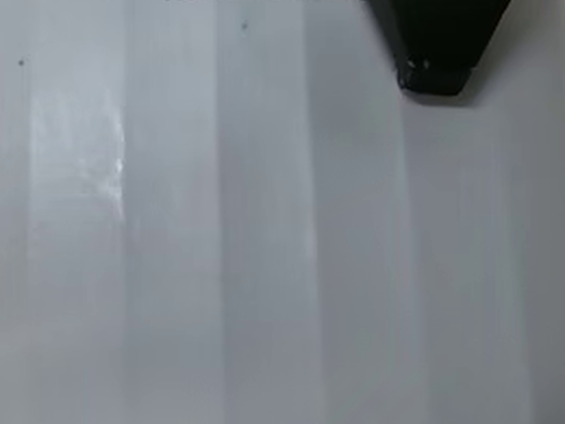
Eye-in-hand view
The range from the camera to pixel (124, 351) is 0.067 metres.
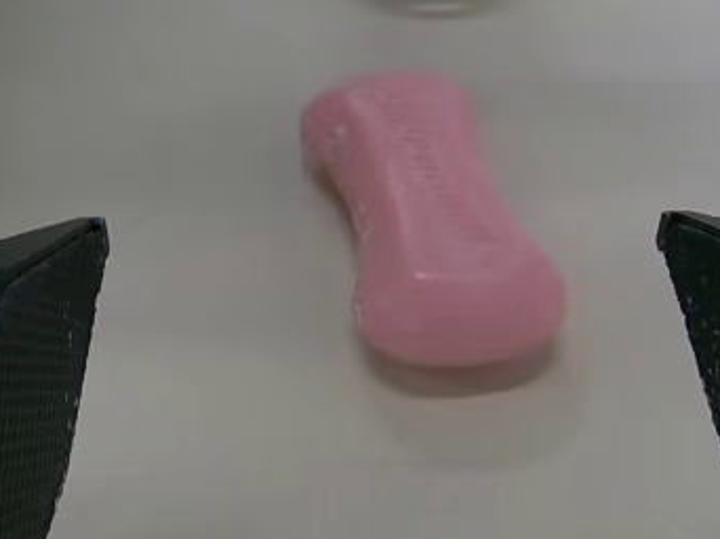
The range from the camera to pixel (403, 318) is 0.173 metres.
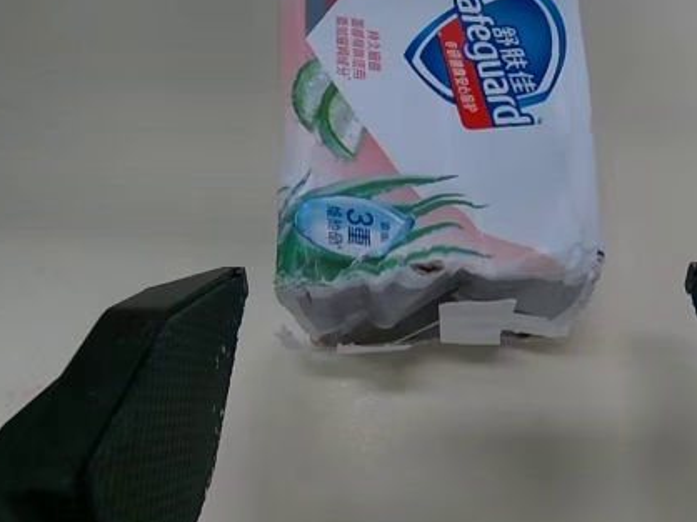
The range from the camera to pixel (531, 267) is 0.100 metres.
